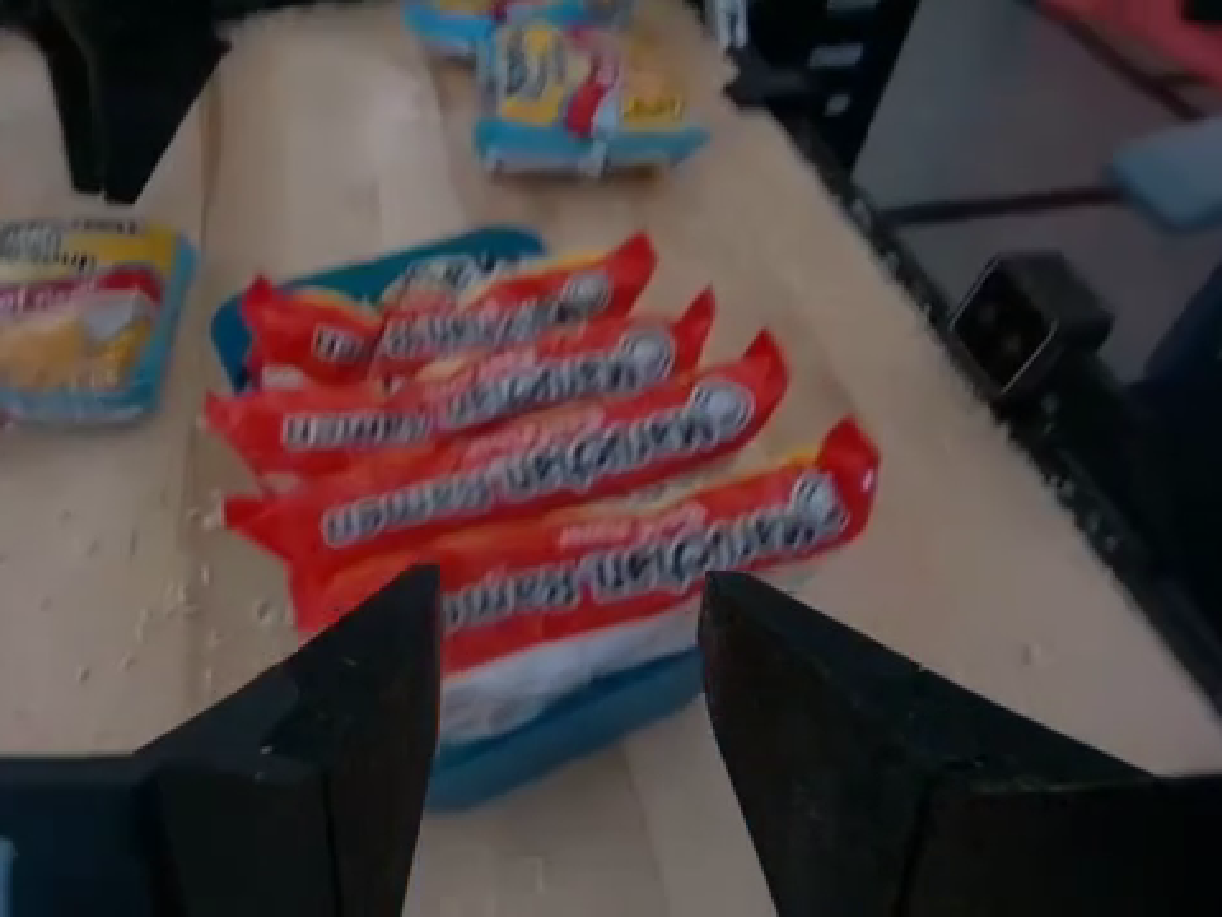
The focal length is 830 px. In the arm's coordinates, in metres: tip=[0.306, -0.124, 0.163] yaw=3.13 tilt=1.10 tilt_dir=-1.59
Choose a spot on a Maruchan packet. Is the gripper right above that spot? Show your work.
Maruchan packet: pixel (301, 431)
Going straight down, the gripper lands: below the picture
Error right in the picture: about -0.062 m
Error up in the picture: about 0.089 m
Picture right, in the arm's axes = (cos(yaw), sin(yaw)) = (cos(3.13), sin(3.13)) = (-1.000, 0.012)
Picture up, in the arm's axes = (-sin(yaw), cos(yaw)) = (-0.012, -1.000)
Move = error right * picture right + error up * picture up = -0.062 * (-1.000, 0.012) + 0.089 * (-0.012, -1.000) = (0.061, -0.090) m
Target = tip + move = (0.306, -0.124) + (0.061, -0.090) = (0.367, -0.214) m
Distance to move = sqrt(0.061^2 + (-0.090)^2) = 0.109 m
Lined up (within 0.02 m)? 0.109 >= 0.02, so no
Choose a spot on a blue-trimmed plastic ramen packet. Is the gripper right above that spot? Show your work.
Blue-trimmed plastic ramen packet: pixel (6, 319)
Going straight down, the gripper lands: below the picture
Error right in the picture: about -0.217 m
Error up in the picture: about 0.215 m
Picture right, in the arm's axes = (cos(yaw), sin(yaw)) = (cos(3.13), sin(3.13)) = (-1.000, 0.012)
Picture up, in the arm's axes = (-sin(yaw), cos(yaw)) = (-0.012, -1.000)
Move = error right * picture right + error up * picture up = -0.217 * (-1.000, 0.012) + 0.215 * (-0.012, -1.000) = (0.214, -0.218) m
Target = tip + move = (0.306, -0.124) + (0.214, -0.218) = (0.520, -0.342) m
Distance to move = sqrt(0.214^2 + (-0.218)^2) = 0.305 m
Lined up (within 0.02 m)? 0.305 >= 0.02, so no
